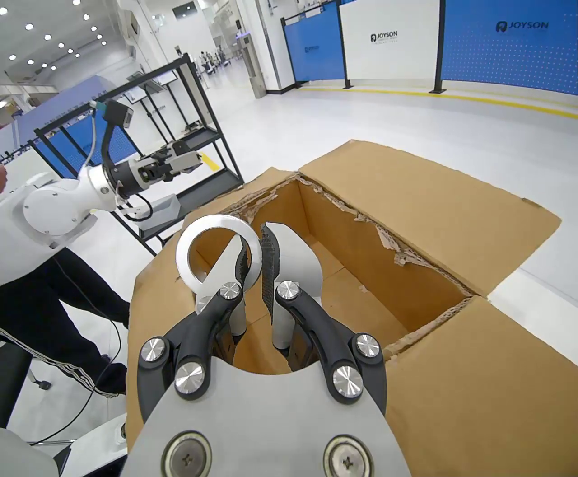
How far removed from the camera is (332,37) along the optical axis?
2.895 metres

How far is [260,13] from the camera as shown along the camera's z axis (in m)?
3.178

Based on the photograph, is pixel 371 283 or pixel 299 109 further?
pixel 299 109

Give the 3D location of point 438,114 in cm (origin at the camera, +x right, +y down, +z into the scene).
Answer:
(154.7, -111.1, 189.3)

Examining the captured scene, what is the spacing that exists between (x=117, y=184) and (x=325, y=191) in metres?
0.324

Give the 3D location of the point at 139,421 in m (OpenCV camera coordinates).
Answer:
(-0.129, 0.181, 0.202)

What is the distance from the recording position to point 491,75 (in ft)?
5.769

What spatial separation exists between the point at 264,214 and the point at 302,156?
1.841 meters

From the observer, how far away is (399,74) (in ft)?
8.143

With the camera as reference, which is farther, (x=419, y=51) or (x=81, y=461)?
(x=419, y=51)

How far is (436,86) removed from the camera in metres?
2.222

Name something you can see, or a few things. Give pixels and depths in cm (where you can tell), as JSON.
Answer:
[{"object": "black shelf rack", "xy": [189, 135]}, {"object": "open cardboard box", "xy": [429, 212], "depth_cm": 22.5}, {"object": "silver metal cylinder", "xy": [219, 250]}]

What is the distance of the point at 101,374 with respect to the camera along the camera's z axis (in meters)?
0.863

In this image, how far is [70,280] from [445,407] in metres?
1.084

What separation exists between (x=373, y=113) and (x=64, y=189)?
274.1cm

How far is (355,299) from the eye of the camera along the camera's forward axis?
36.0 cm

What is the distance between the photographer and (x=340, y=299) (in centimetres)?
36.9

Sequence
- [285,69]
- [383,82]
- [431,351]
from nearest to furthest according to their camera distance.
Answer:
[431,351]
[383,82]
[285,69]
